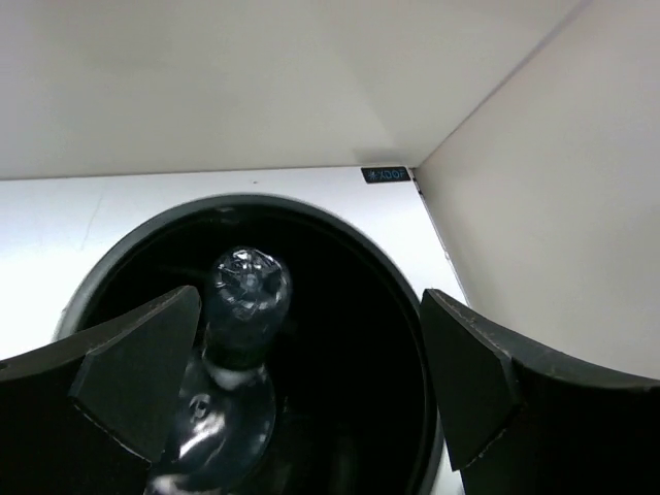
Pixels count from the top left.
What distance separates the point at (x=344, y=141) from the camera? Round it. About 25 in
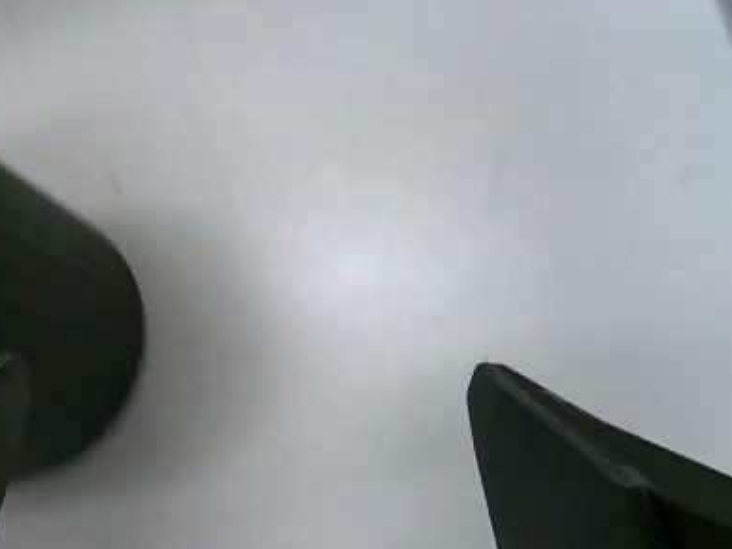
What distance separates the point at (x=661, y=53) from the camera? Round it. About 18 in
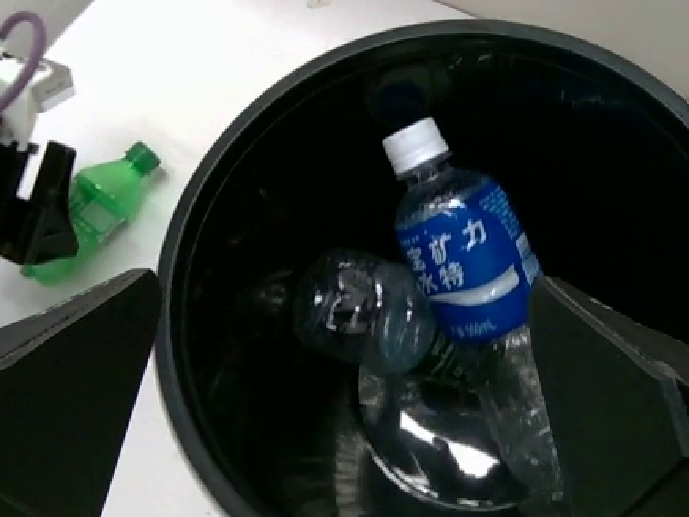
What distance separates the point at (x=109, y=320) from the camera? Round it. About 5 in
